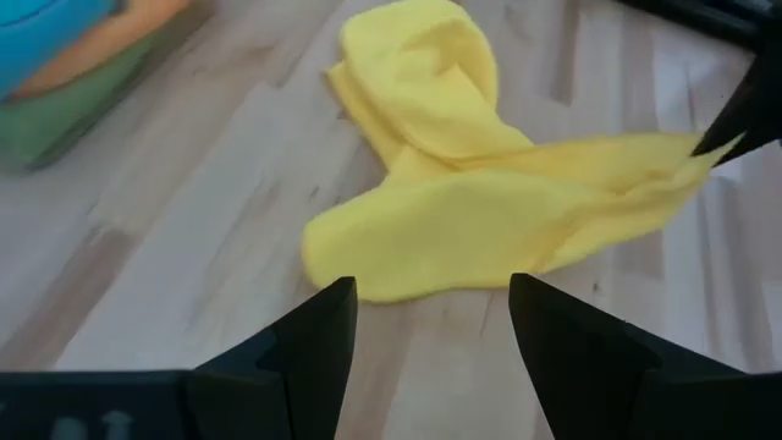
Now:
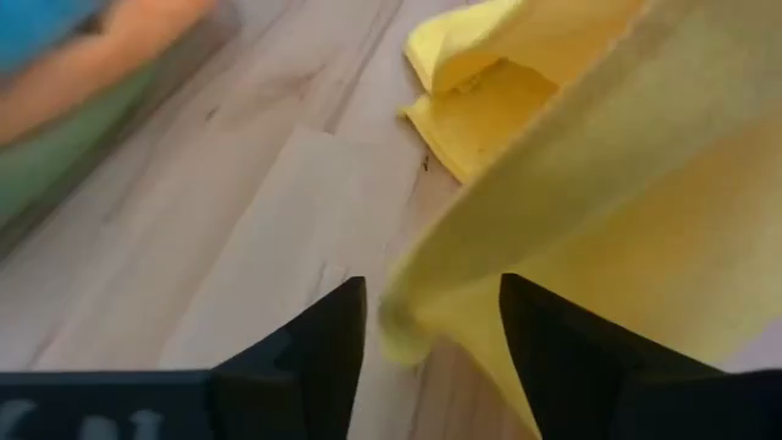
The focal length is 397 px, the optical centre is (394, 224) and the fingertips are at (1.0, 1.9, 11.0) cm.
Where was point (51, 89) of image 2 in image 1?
[96, 50]
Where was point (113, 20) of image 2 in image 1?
[134, 4]
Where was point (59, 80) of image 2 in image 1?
[100, 44]
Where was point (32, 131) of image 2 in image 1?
[73, 79]
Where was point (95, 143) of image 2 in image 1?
[114, 89]
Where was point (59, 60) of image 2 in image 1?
[99, 32]
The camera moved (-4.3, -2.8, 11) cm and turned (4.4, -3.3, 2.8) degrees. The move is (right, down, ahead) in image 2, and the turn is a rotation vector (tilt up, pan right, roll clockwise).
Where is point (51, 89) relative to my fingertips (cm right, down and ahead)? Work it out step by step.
In image 1: (96, 50)
Lens distortion: small
Corrected for the turn = (96, 50) rotated by (-4.4, 3.3, -2.8) degrees = (131, 104)
Shift in x = 131 - 51 = 80 px
Pixels from centre = 131 - 394 = -263 px
Depth = (focal length * move right - pixels from centre * move ahead) / shift = (397 * (-4.3) - (-263) * 11) / 80 = (-1707.1 - (-2893)) / 80 = 1185.9 / 80 = 14.8 cm
Right of the camera ~ -13.0 cm
Down from the camera ~ -5.1 cm
Offset = (right, down, depth) - fingertips = (-13.0, -5.1, 14.8) - (1.0, 1.9, 11.0) = (-14.0, -7.0, 3.8) cm
Between the fingers? no
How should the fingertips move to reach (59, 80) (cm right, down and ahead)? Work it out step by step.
In image 1: (100, 44)
Lens distortion: small
Corrected for the turn = (100, 44) rotated by (-4.4, 3.3, -2.8) degrees = (135, 99)
Shift in x = 135 - 59 = 76 px
Pixels from centre = 135 - 394 = -259 px
Depth = (focal length * move right - pixels from centre * move ahead) / shift = (397 * (-4.3) - (-259) * 11) / 76 = (-1707.1 - (-2849)) / 76 = 1141.9 / 76 = 15.0 cm
Right of the camera ~ -12.9 cm
Down from the camera ~ -5.5 cm
Offset = (right, down, depth) - fingertips = (-12.9, -5.5, 15.0) - (1.0, 1.9, 11.0) = (-13.9, -7.4, 4.0) cm
Between the fingers? no
